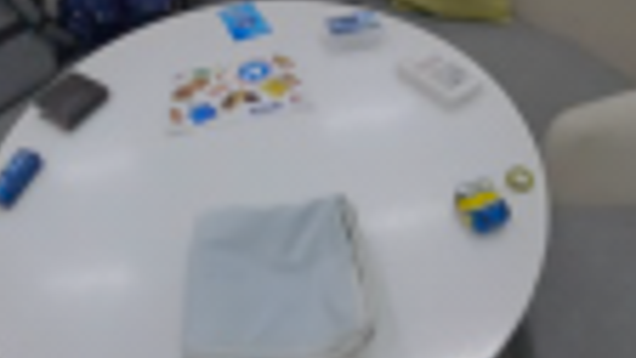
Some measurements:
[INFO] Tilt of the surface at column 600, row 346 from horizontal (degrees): 1°
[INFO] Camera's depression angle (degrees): 49°
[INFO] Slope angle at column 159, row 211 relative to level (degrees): 0°
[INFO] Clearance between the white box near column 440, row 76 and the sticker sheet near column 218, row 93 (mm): 147 millimetres
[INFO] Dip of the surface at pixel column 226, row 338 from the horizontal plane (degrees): 1°
